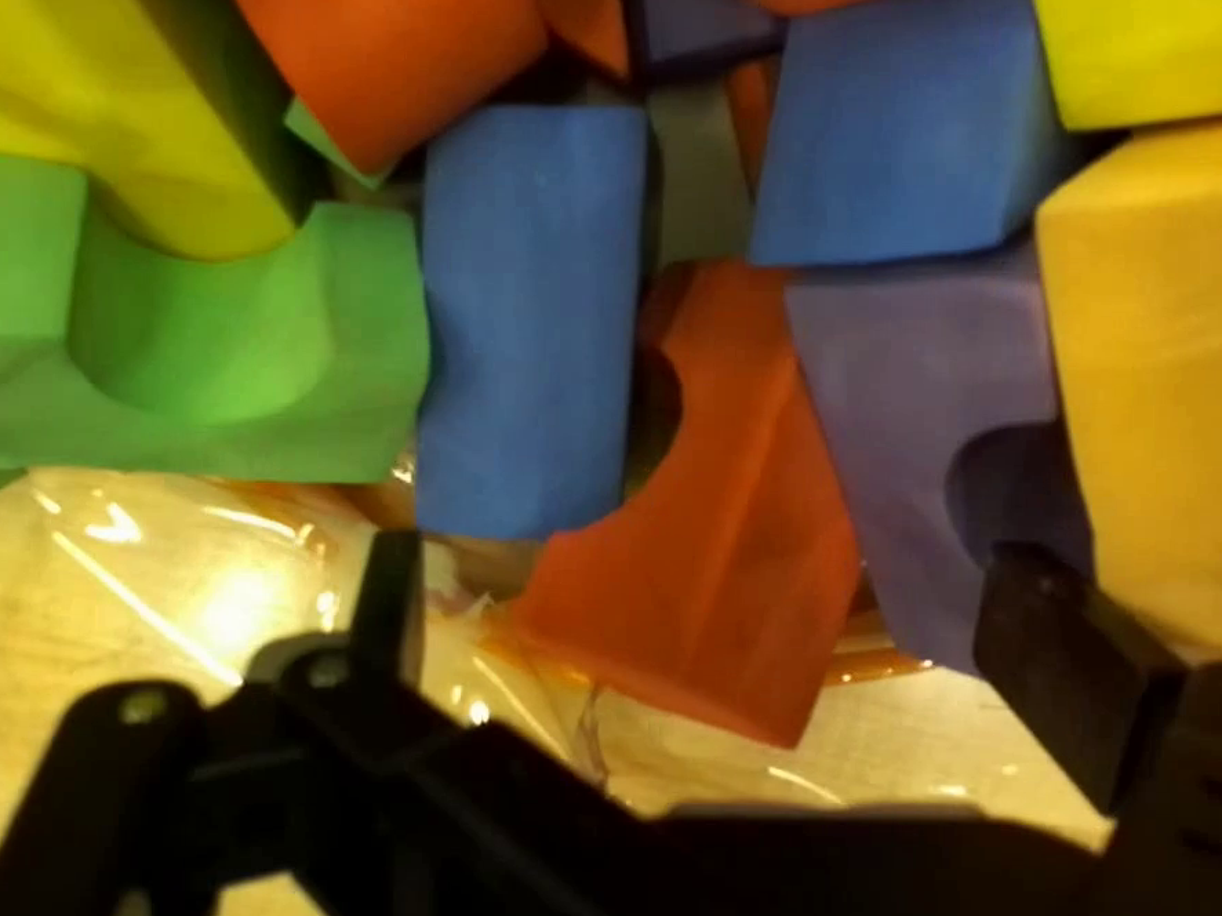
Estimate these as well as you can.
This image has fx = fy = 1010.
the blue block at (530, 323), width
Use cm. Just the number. 3.3
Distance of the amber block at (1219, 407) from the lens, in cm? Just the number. 11.6
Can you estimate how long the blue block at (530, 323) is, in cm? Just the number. 7.0
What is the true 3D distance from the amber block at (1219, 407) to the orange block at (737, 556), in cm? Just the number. 6.6
